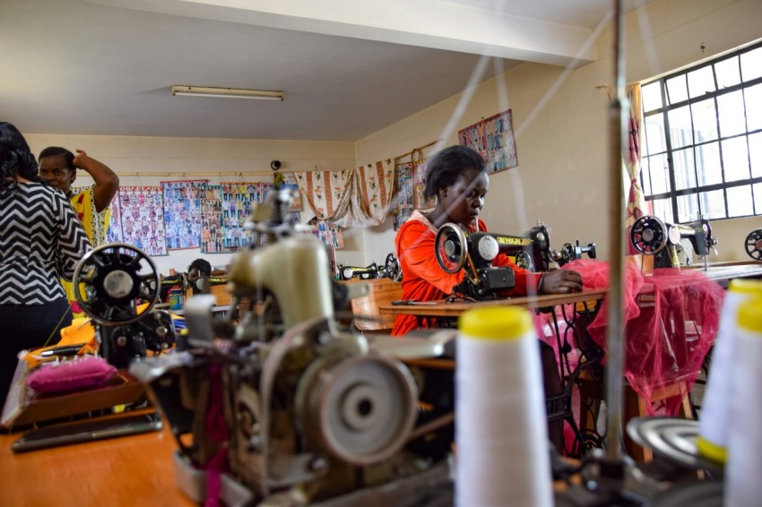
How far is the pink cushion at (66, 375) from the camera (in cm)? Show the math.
Endpoints: (26, 385), (114, 367)
Actual size ≈ 19.3 cm
Apparent size = √((114 − 26)² + (385 − 367)²) = 90 px
Focal length ≈ 570 px
Depth = focal length × actual size ÷ apparent size = 570 × 19.3 ÷ 90 = 122.2 cm
